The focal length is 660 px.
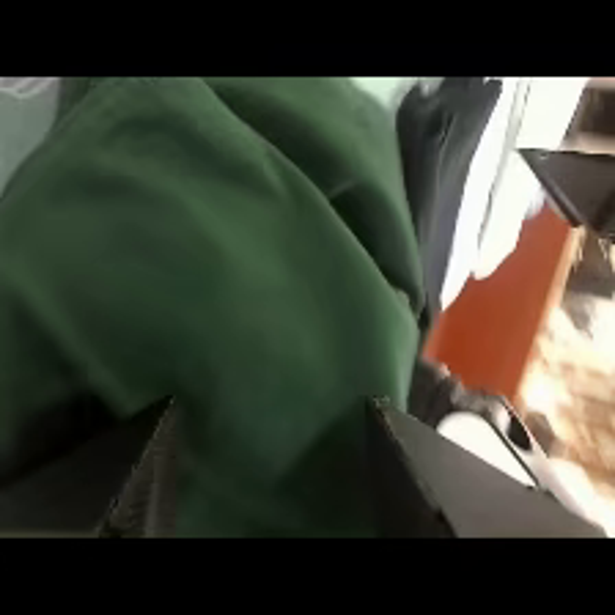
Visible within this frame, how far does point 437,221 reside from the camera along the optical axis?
656 mm

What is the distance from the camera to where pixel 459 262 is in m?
0.940

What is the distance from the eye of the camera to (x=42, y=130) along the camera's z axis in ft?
0.717

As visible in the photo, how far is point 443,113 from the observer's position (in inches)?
23.47

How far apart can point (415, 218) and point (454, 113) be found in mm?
105

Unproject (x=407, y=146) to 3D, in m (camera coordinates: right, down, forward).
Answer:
(0.105, -0.149, 0.572)

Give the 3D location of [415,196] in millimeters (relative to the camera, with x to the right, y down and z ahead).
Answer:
(115, -109, 588)

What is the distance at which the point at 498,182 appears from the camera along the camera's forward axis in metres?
0.989

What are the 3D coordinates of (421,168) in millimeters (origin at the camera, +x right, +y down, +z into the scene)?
(117, -130, 574)

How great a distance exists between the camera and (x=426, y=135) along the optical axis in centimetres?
56.8

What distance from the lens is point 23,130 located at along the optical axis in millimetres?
212

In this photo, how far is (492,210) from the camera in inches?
40.04

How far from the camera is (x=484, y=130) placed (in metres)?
0.702
